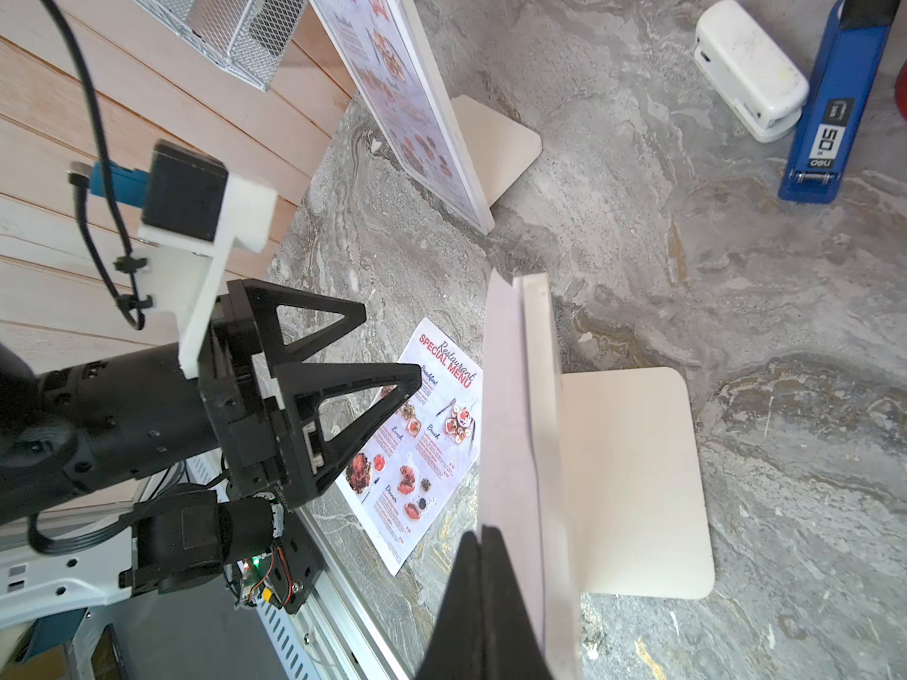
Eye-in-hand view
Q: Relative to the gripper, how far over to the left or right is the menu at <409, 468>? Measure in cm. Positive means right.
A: -8.0
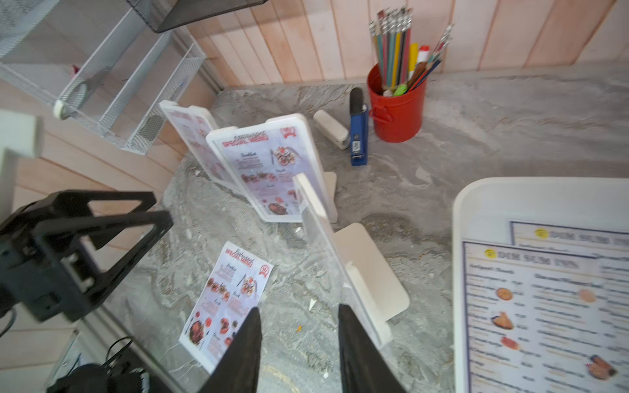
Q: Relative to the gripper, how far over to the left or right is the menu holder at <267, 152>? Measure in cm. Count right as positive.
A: -5.5
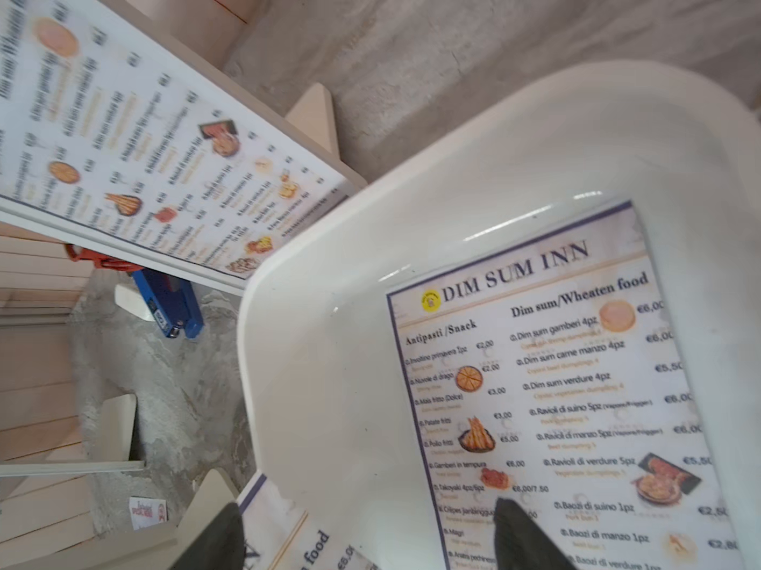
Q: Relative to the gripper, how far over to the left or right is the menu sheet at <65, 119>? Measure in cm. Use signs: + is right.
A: -15.1
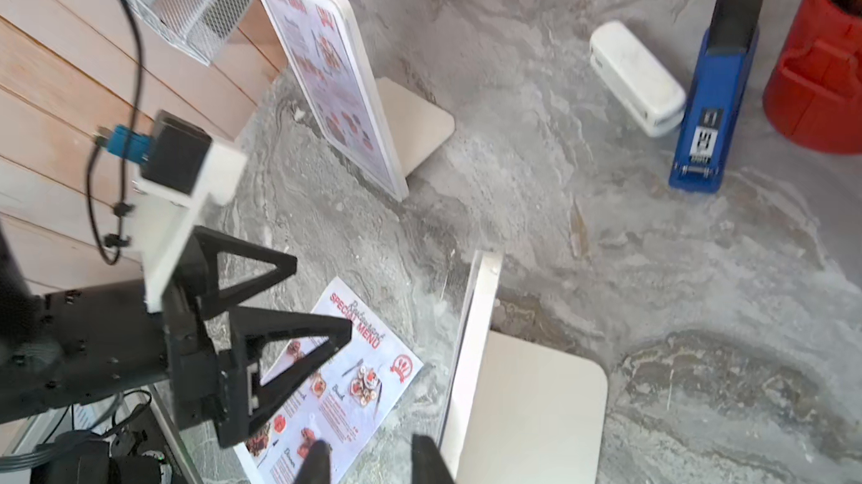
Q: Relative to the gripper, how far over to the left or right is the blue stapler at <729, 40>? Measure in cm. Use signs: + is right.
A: 26.2
